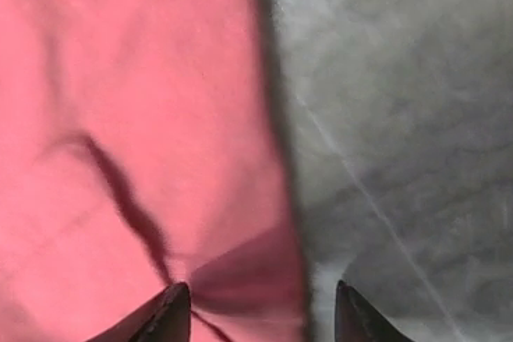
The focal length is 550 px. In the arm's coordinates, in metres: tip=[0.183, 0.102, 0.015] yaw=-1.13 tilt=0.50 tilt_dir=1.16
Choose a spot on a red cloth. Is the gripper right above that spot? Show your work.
Red cloth: at (50, 148)
Where the gripper would land: (268, 287)
Gap right in the picture: about -0.067 m
Gap up in the picture: about 0.033 m
Picture right, in the arm's axes = (cos(yaw), sin(yaw)) = (cos(-1.13), sin(-1.13)) = (0.427, -0.904)
Picture up, in the arm's axes = (-sin(yaw), cos(yaw)) = (0.904, 0.427)
Move = gap right * picture right + gap up * picture up = -0.067 * (0.427, -0.904) + 0.033 * (0.904, 0.427) = (0.001, 0.075) m
Target = tip + move = (0.183, 0.102) + (0.001, 0.075) = (0.184, 0.177) m
Distance to move = sqrt(0.001^2 + 0.075^2) = 0.075 m
Lined up (within 0.02 m)? 0.075 >= 0.02, so no
